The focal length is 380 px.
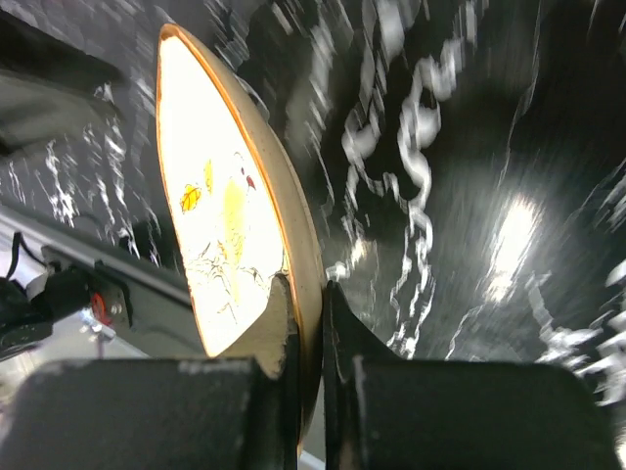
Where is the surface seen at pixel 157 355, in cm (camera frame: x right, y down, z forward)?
(-21.6, 15.9, 51.8)

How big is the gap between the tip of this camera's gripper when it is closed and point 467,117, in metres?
0.147

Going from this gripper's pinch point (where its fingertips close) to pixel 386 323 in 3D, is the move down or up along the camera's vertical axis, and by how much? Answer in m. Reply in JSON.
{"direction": "down", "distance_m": 0.048}

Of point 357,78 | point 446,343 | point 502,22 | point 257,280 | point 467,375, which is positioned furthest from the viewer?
point 446,343

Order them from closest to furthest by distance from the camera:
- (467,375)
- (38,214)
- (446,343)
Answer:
(467,375) < (446,343) < (38,214)

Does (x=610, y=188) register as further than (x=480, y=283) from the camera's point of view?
No

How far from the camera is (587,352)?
0.770ft

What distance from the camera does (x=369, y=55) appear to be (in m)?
0.239

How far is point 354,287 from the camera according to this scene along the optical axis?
31.0 centimetres

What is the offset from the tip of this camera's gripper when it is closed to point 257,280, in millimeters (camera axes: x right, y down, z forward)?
(-25, 0, 27)

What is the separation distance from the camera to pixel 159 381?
3.3cm

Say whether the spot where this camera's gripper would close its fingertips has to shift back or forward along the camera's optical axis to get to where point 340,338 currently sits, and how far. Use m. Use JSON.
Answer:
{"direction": "back", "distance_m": 0.059}

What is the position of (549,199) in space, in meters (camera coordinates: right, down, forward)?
(0.132, -0.023, 0.216)

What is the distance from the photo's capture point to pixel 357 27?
0.237 meters

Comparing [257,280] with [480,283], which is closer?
[257,280]

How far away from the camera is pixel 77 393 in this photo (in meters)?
0.033

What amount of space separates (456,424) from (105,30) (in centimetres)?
43.8

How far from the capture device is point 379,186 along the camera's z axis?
26.8 cm

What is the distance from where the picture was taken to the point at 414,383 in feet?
0.110

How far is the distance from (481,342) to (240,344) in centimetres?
23.1

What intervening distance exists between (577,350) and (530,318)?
3.2 centimetres

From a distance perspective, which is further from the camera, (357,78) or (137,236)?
(137,236)

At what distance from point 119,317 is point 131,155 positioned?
25.2 centimetres

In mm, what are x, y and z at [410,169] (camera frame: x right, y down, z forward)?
(61, -46, 252)

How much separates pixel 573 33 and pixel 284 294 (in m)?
0.190

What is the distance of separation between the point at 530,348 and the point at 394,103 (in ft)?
0.603

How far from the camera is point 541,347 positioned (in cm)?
24.8
